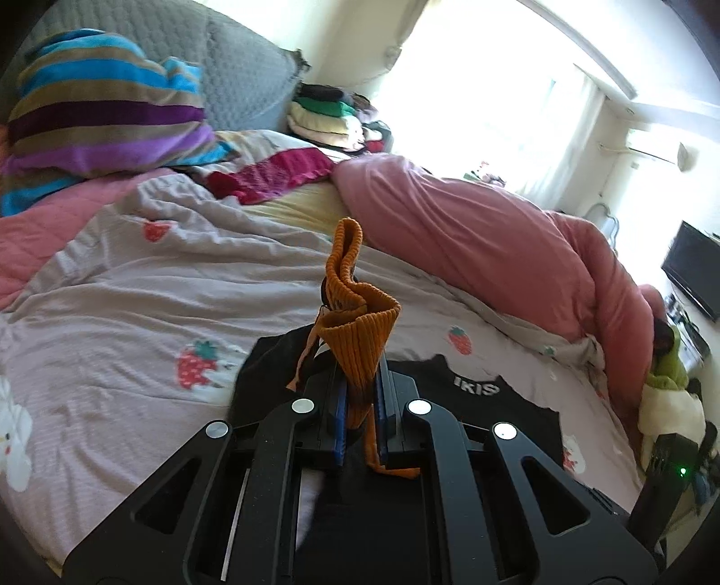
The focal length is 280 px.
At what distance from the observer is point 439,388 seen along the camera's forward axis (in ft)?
1.21

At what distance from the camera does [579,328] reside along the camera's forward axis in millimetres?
582

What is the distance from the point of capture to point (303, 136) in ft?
5.33

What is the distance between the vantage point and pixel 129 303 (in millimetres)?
259

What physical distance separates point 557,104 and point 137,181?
3.45 m

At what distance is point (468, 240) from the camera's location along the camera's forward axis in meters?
0.56

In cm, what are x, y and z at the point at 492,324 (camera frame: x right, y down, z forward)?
(30.4, 8.5, 57.6)

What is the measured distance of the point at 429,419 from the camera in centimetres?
6.8

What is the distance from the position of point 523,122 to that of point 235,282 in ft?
10.17

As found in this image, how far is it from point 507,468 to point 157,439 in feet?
0.88

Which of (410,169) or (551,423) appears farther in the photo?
(410,169)

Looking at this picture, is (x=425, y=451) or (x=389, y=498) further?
(x=389, y=498)

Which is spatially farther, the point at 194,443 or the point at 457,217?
the point at 457,217

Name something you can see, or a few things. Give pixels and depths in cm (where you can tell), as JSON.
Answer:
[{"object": "pink duvet", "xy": [473, 225], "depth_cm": 56.4}, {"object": "grey headboard", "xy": [243, 68], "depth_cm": 85.1}, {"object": "television", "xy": [693, 270]}, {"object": "striped pillow", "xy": [99, 108]}]

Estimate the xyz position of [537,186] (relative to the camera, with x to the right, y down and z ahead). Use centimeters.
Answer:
(197.1, -112.2, 246.3)

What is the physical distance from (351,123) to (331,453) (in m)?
1.99

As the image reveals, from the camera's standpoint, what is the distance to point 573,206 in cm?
241.5

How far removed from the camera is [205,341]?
0.949 feet
